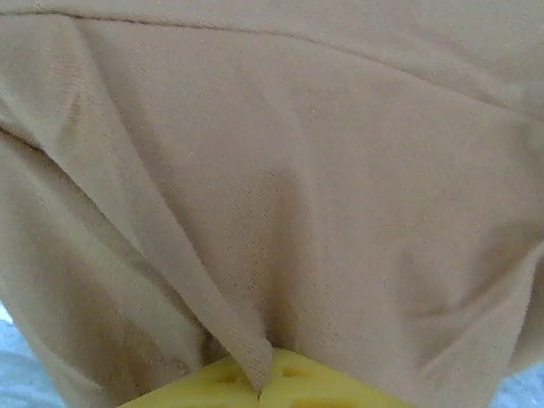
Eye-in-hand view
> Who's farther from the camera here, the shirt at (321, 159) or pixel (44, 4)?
shirt at (321, 159)
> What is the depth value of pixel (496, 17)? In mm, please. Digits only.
111
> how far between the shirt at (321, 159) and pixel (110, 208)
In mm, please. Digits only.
47
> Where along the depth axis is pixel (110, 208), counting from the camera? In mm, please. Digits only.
86
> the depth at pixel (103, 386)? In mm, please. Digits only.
91
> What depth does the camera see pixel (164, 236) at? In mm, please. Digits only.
88
